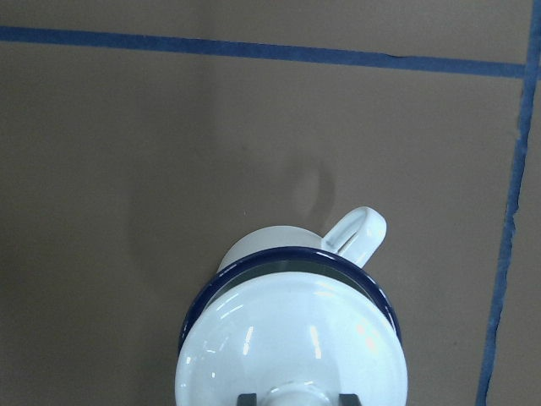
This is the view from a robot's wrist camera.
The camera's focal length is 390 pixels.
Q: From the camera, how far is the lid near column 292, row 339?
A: Somewhere near 15.5 centimeters.
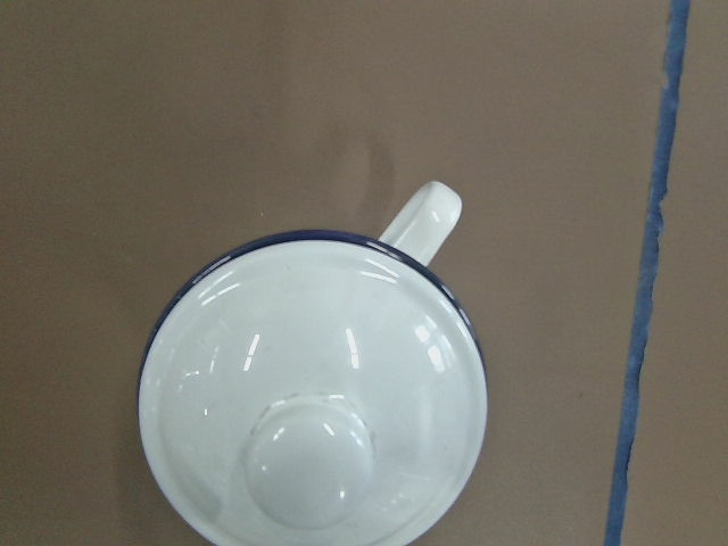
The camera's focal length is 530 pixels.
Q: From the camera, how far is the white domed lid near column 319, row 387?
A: Somewhere near 15.2 centimeters.
